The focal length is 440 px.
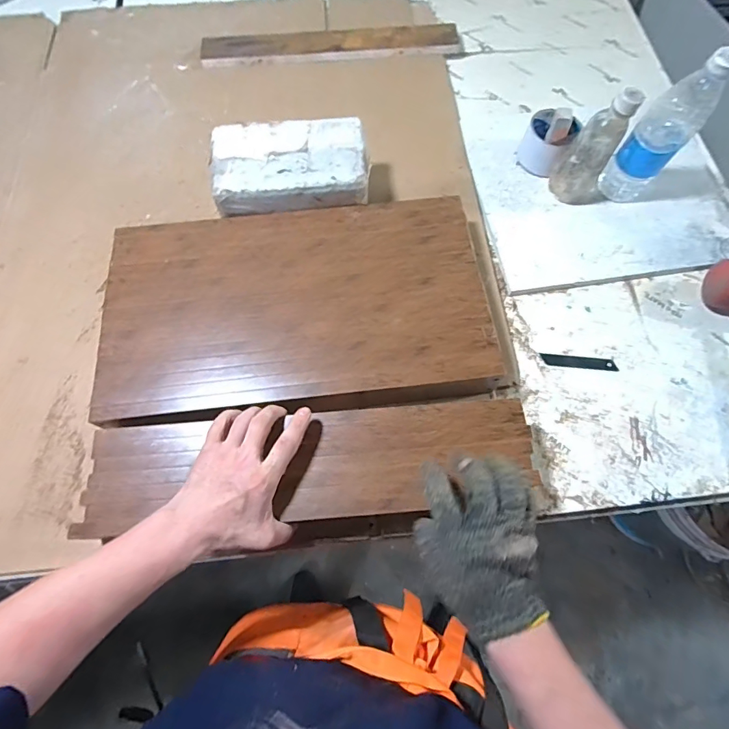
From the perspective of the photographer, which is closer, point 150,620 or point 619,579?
point 150,620

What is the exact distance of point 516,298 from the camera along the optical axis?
24.12 inches

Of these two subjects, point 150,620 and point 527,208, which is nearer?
point 527,208

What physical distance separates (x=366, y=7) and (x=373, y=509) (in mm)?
918

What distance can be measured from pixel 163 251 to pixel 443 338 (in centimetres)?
37.2

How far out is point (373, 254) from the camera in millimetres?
559

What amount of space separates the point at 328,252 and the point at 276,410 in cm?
22.3

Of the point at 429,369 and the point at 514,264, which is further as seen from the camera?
the point at 514,264

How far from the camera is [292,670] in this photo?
0.377 metres

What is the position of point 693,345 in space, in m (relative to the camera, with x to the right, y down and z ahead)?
(0.440, -0.026, 0.584)

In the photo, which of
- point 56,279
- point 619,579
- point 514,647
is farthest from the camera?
point 619,579

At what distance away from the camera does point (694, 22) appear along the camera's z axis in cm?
108.9

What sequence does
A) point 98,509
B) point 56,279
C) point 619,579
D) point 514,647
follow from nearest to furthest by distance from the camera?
point 514,647
point 98,509
point 56,279
point 619,579

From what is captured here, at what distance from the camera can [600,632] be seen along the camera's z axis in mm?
1193

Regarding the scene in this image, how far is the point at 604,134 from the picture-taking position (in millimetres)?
560

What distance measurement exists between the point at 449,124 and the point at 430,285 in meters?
0.354

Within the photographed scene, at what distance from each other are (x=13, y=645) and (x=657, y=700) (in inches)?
57.97

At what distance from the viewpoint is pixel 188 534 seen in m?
0.378

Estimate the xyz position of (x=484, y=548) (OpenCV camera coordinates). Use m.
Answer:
(0.100, 0.154, 0.366)

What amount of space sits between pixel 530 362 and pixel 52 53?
979mm

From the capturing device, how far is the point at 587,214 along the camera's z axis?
64.9cm

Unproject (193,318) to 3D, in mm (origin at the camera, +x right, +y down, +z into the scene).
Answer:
(-206, -56, 525)

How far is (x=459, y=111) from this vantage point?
2.418 feet
